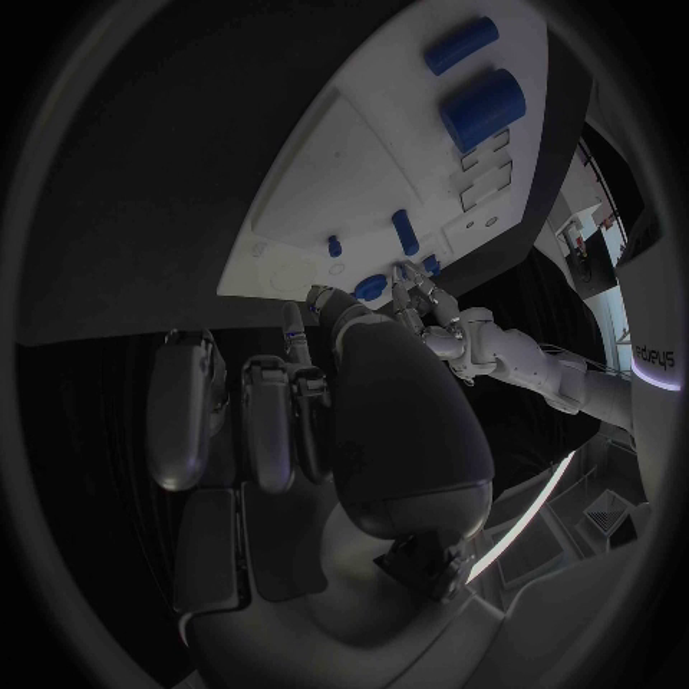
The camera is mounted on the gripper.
Work out how far the surface at 329,216 is from the camera's viewpoint. [cm] Tell me briefly.
Roughly 15.1 cm.

If you measured from the camera, how much farther would the surface at 236,294 be than the surface at 441,190 (cm)? Tell me briefly.
I'd say 5.6 cm.

Please estimate how far the surface at 329,216 lies from the surface at 441,190. [cm] Tell me briefly.
I'd say 13.1 cm.

How far apart, point to point, are the surface at 236,294 and the surface at 175,299 (cm)? Tell me briefly.
Around 7.8 cm.

What's the distance to the surface at 214,289 from the camera position (cm)? Tell me briefly.
Close to 20.4 cm.

